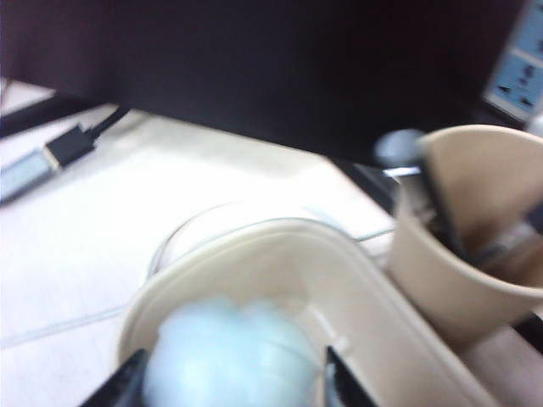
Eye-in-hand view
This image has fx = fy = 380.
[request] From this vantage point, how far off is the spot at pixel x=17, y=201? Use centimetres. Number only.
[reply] 25.8
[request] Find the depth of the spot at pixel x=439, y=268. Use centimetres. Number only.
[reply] 13.2
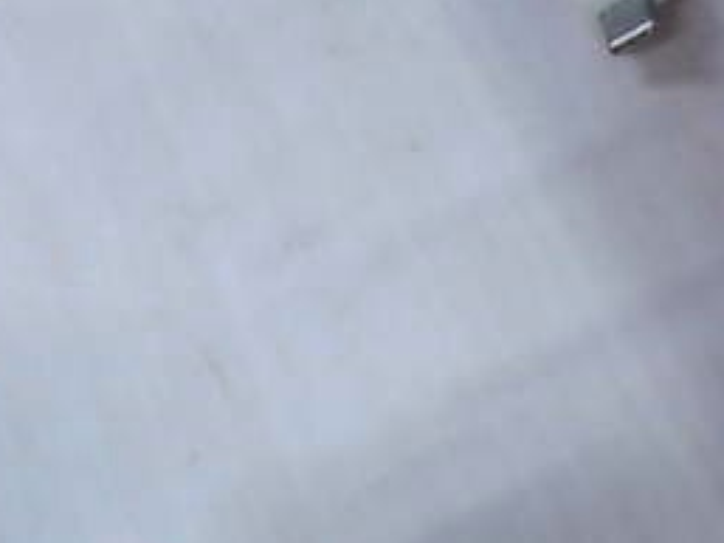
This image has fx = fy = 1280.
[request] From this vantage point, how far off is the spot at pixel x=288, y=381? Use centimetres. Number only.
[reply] 16.6
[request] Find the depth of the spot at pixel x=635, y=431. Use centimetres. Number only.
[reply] 15.7
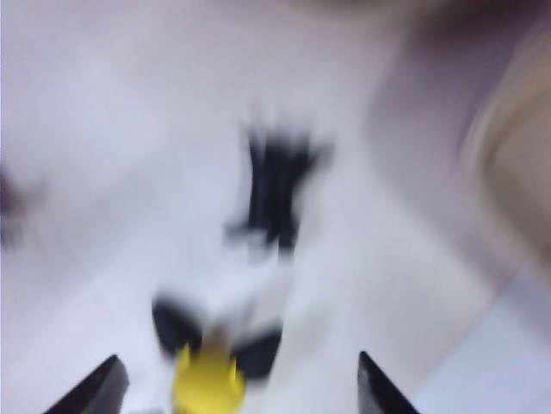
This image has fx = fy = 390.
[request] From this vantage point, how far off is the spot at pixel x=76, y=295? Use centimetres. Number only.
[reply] 19.3
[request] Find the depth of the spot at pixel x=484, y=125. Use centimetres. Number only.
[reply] 18.3
